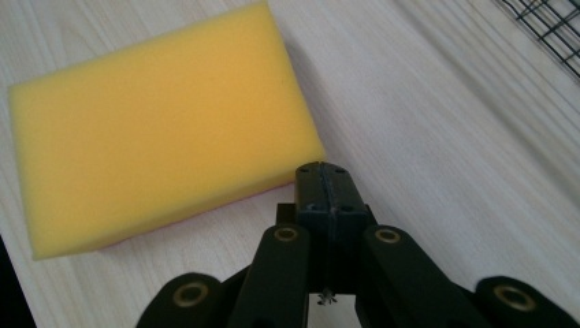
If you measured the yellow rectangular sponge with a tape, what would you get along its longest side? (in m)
0.108
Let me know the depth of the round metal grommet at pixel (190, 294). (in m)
0.057
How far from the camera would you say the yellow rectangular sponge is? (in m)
0.109
